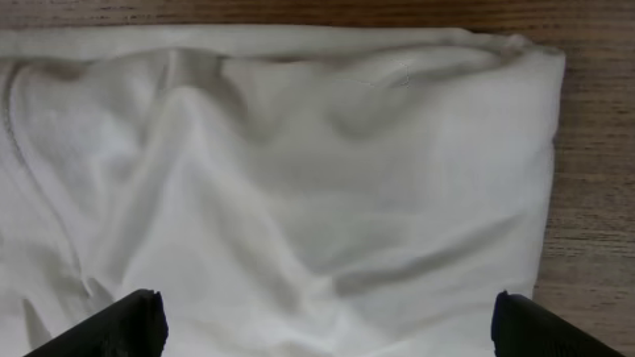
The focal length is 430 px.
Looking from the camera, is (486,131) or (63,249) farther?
(63,249)

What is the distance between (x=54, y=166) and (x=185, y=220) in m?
0.053

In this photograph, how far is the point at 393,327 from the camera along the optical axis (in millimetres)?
183

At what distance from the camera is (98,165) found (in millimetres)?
163

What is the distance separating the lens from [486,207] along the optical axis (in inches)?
6.16

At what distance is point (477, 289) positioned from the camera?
17.2 cm

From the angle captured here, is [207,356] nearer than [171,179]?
No

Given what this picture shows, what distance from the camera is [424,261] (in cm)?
16.8

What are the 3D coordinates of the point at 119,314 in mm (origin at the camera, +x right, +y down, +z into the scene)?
(-36, 25, 81)

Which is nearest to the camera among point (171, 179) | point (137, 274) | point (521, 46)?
point (521, 46)

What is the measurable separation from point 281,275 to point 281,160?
50 mm

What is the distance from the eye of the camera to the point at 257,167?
0.520ft

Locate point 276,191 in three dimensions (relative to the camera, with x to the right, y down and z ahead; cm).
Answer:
(-1.5, 0.5, 16.2)

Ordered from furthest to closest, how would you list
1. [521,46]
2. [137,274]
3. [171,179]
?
[137,274] → [171,179] → [521,46]

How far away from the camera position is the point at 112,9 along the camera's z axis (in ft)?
0.467

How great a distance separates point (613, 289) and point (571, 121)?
75mm

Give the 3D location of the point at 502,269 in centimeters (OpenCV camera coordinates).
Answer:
(7.2, 3.5, 16.7)

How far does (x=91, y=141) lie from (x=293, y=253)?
87mm

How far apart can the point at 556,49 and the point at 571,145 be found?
3.5cm

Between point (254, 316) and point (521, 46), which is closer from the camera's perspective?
point (521, 46)

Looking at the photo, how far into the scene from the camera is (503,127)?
0.142 meters

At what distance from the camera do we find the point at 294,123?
0.152 meters

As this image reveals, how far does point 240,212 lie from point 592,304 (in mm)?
148
